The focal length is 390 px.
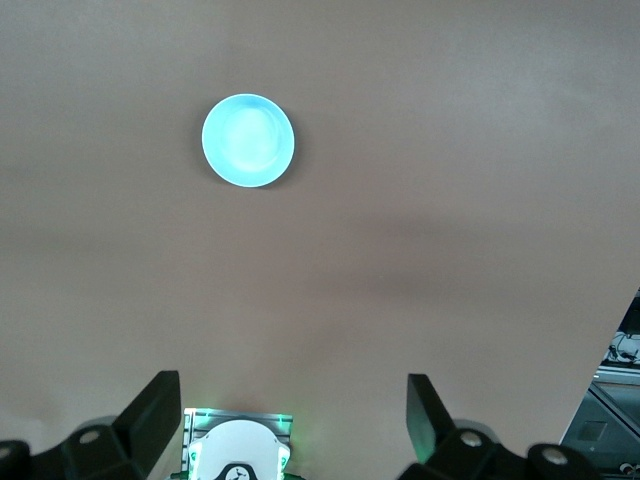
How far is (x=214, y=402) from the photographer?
68.6cm

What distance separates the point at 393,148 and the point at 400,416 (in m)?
0.502

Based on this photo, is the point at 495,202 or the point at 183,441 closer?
the point at 495,202

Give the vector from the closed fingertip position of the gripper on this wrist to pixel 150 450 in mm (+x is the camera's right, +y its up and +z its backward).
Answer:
(-45, -8, 40)

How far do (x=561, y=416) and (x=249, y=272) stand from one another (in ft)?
2.280

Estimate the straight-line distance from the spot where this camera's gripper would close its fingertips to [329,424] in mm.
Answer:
632

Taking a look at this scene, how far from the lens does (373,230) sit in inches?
23.98

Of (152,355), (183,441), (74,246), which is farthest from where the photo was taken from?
(183,441)

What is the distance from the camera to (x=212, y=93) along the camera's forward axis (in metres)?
0.523

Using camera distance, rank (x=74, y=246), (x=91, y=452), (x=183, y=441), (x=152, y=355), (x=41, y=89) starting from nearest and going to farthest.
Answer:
(x=91, y=452), (x=41, y=89), (x=74, y=246), (x=152, y=355), (x=183, y=441)

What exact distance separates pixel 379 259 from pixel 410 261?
52 mm

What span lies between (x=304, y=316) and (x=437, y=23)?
1.566 ft

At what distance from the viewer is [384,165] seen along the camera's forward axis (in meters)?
0.578

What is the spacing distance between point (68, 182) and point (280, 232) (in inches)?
12.08

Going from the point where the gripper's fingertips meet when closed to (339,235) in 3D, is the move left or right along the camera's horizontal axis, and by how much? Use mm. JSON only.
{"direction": "right", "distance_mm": 37}

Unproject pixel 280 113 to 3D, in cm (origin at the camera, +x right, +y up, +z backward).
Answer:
(-5.5, 16.8, -50.8)

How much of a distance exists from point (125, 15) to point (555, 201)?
0.679 meters

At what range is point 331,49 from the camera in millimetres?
520

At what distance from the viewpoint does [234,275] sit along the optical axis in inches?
24.07

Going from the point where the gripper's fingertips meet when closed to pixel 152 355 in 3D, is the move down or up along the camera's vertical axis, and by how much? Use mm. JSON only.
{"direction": "down", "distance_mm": 131}

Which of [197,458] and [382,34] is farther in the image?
[197,458]

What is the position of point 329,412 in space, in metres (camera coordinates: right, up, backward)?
(0.013, -0.318, -0.717)

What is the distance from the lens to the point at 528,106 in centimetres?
56.9

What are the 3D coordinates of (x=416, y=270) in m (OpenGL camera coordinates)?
(0.155, -0.048, -0.638)

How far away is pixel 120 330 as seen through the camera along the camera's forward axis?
0.623 metres

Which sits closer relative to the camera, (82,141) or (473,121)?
(82,141)

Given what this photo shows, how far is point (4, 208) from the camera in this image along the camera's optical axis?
1.784 ft
